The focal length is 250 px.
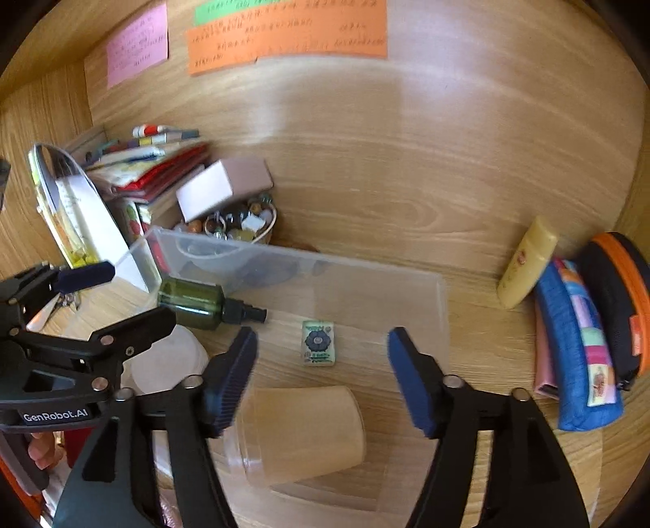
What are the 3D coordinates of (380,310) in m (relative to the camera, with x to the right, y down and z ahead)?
(0.046, 0.031, 0.188)

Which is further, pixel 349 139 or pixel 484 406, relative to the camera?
pixel 349 139

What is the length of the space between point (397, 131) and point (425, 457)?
0.862 ft

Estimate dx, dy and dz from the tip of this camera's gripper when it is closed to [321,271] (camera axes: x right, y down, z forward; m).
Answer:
(-0.001, -0.035, 0.049)

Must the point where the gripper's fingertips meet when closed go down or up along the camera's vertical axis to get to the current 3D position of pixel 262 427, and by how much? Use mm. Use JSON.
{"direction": "down", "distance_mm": 35}

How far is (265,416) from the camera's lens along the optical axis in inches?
3.99

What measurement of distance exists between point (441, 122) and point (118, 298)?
39.8 cm

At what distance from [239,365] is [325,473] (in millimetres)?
76

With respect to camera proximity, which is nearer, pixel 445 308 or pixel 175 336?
pixel 445 308

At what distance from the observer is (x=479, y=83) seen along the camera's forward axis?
0.442 feet

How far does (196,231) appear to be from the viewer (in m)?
0.220

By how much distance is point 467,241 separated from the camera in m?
0.239

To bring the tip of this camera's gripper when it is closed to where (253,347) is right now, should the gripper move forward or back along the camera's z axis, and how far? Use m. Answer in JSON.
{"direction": "back", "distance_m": 0.021}

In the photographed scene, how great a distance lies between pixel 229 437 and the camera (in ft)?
0.293

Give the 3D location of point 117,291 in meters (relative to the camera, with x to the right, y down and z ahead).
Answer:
(-0.263, 0.028, 0.245)

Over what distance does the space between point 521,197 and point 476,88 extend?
0.117 metres

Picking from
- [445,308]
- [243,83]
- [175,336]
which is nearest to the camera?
[445,308]

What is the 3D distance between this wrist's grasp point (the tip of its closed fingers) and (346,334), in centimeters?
8.4

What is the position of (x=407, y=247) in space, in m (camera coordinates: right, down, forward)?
(0.096, -0.025, 0.266)

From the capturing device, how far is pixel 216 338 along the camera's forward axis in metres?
0.203

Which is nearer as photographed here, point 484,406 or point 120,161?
point 484,406

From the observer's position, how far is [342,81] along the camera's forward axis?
0.567ft

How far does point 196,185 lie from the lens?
0.201 meters

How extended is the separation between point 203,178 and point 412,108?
0.193 m

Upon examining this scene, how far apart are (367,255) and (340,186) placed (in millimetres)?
87

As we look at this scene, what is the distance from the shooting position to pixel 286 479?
87 millimetres

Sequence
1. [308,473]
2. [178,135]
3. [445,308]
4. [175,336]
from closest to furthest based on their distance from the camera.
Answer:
[308,473]
[445,308]
[175,336]
[178,135]
